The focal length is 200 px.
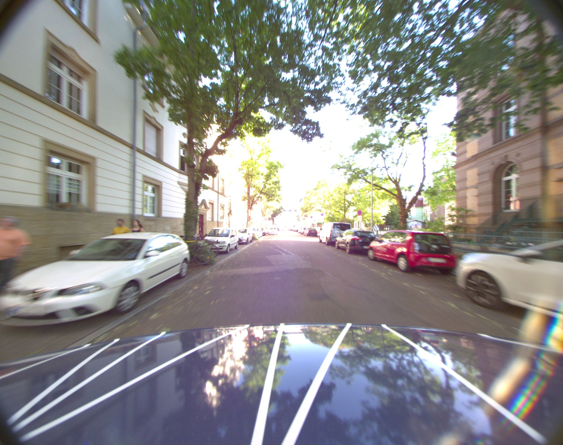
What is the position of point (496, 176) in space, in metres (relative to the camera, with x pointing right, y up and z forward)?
(14.22, 3.18, 13.14)

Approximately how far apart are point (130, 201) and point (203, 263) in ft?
14.8

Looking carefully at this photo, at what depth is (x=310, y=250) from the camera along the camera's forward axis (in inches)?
529

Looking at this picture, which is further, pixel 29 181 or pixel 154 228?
pixel 154 228

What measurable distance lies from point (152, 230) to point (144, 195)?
5.93 feet

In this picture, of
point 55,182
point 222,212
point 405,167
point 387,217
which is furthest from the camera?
point 387,217

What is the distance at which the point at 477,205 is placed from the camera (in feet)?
48.1

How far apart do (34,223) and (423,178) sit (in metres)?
21.0

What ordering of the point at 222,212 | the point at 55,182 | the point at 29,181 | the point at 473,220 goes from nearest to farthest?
the point at 29,181 < the point at 55,182 < the point at 473,220 < the point at 222,212

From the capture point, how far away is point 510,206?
10721mm

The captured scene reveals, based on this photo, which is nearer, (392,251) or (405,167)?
(392,251)

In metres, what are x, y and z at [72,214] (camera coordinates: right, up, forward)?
(-6.75, 0.34, 6.35)

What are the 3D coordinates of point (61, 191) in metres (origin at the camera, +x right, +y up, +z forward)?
(-7.01, 1.04, 6.26)

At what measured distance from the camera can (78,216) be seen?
6.51 m

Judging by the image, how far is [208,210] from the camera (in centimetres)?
1758

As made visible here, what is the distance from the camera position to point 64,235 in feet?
20.0

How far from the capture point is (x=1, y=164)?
4.77 meters

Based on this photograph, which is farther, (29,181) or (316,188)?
(316,188)

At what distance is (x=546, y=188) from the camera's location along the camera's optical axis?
10313 mm

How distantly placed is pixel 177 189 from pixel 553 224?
19.4m

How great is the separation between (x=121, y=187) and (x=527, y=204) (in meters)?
20.7

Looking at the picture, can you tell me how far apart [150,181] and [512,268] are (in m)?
13.1

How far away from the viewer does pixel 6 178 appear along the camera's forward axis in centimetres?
485
